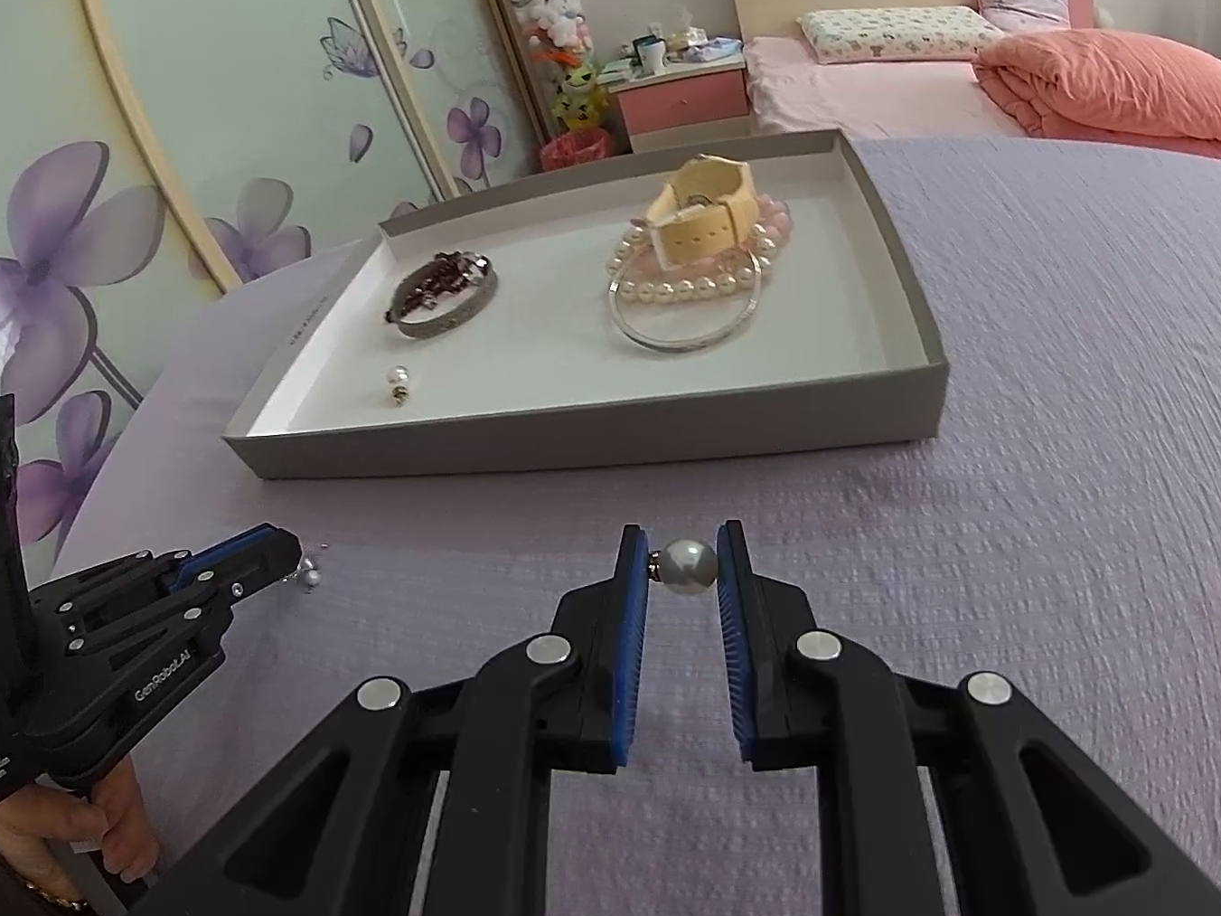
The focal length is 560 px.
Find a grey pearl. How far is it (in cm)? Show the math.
Location: (686, 562)
Endpoints: (685, 539), (685, 594)
Size in the image = 594 - 539 = 55 px
True size ≈ 1.3 cm
Distance = focal length * true size / size in the image = 560 * 1.3 / 55 = 13.2 cm
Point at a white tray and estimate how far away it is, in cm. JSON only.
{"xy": [536, 382], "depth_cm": 23.7}
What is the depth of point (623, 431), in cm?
17.8
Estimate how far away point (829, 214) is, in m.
0.279
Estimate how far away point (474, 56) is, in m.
1.555
